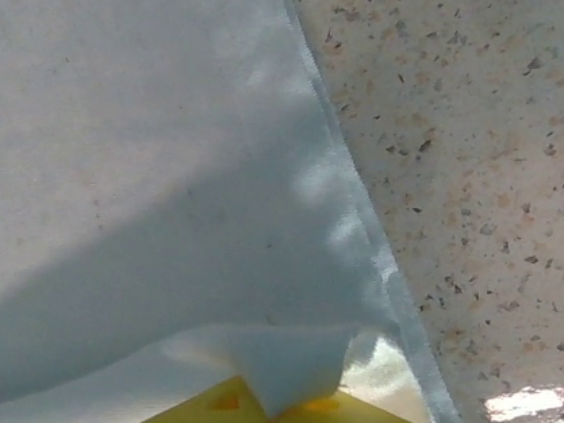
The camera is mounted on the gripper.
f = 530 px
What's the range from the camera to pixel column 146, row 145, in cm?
14.1 cm
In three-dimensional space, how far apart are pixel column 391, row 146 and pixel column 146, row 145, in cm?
6.4 cm
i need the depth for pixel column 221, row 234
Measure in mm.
142 mm
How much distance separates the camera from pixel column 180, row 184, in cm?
14.2 cm
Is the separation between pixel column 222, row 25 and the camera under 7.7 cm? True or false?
False
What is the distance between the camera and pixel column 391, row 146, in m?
0.131 m
